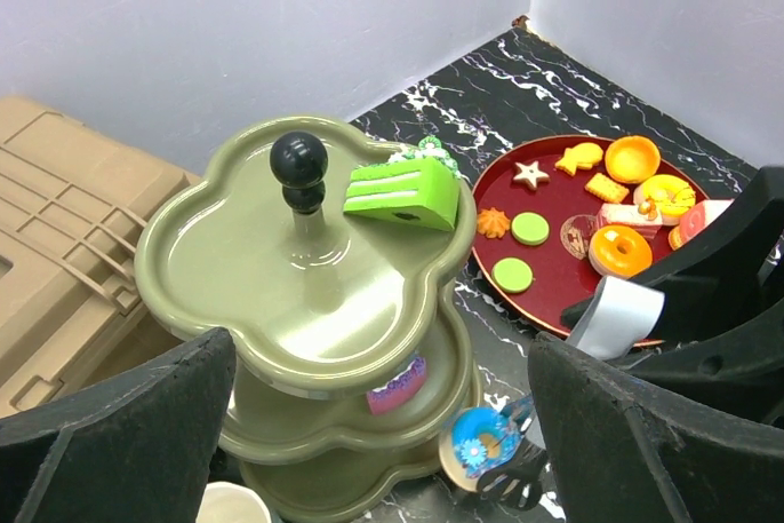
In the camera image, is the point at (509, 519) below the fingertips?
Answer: yes
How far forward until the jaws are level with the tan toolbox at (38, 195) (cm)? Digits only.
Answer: 20.0
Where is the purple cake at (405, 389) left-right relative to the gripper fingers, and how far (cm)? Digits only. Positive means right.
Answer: +1.5
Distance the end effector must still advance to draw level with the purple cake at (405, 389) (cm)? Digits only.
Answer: 8.1
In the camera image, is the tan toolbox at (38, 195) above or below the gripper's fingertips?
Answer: above
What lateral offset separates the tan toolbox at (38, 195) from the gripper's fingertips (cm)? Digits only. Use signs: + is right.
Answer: -25.9
